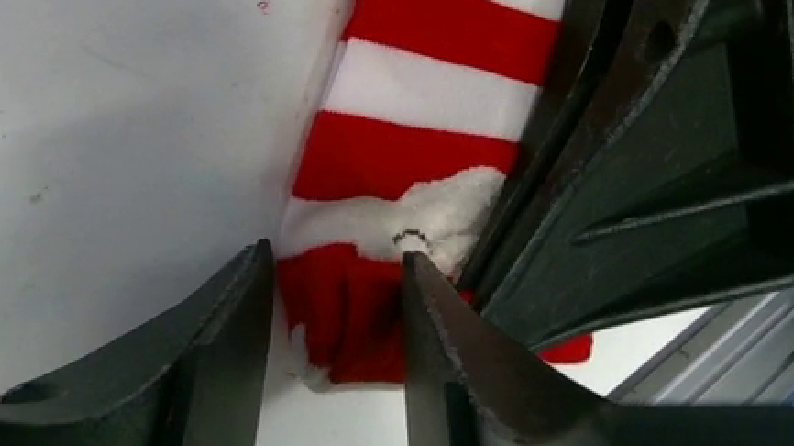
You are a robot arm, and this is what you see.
<question>Need the left-right offset of the fabric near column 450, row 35 wrt the fingertips.</question>
<answer>right: 2.5 centimetres</answer>
<question>How far into the scene is the fabric, counting from the camera?</question>
<answer>16.6 centimetres</answer>
